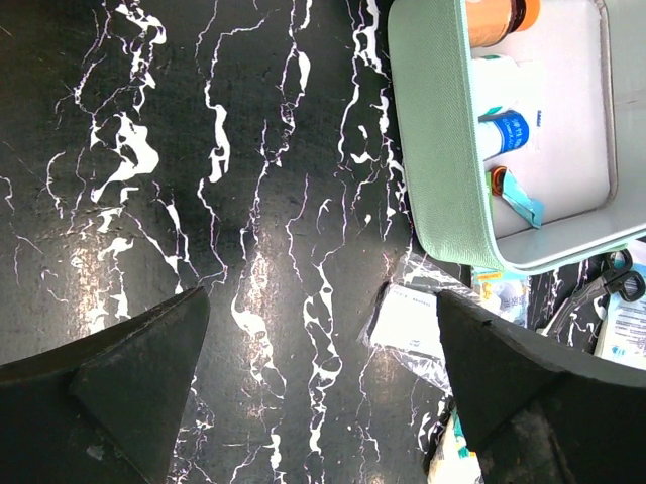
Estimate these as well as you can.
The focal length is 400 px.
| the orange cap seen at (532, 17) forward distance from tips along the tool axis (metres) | 0.255 |
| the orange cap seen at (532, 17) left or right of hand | right |
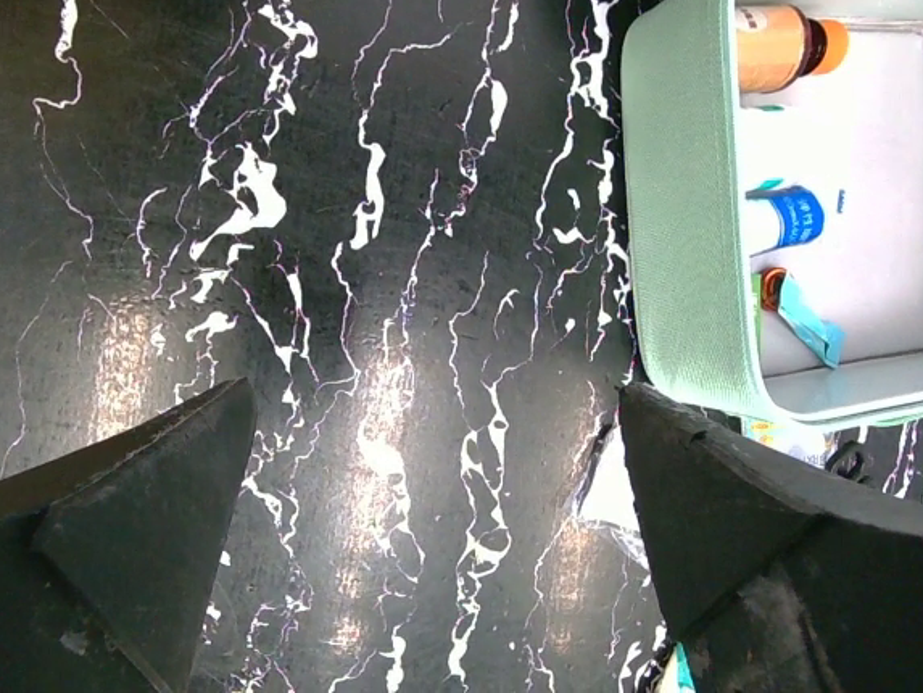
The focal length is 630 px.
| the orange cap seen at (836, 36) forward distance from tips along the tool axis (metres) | 0.247 |
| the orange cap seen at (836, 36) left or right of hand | right |
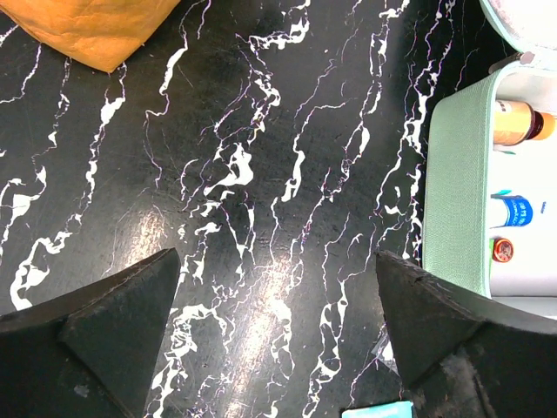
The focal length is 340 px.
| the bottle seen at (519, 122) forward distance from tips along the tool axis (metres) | 0.195 |
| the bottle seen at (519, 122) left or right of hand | right |
